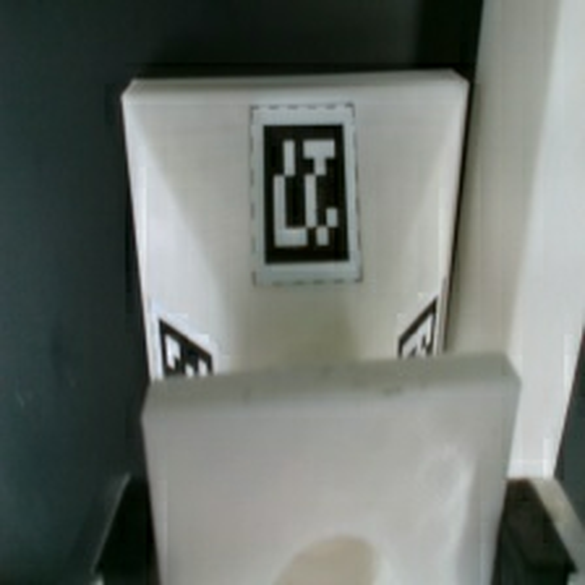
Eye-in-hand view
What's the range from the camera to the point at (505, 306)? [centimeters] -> About 10.2 centimeters.
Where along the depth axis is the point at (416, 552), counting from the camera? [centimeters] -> About 8.7 centimeters.
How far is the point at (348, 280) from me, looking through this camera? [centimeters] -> About 10.7 centimeters.
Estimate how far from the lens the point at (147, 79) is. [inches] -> About 4.2 inches.
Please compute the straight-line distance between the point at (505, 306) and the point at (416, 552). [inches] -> About 1.6 inches.
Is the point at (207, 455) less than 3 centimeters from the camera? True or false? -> False.
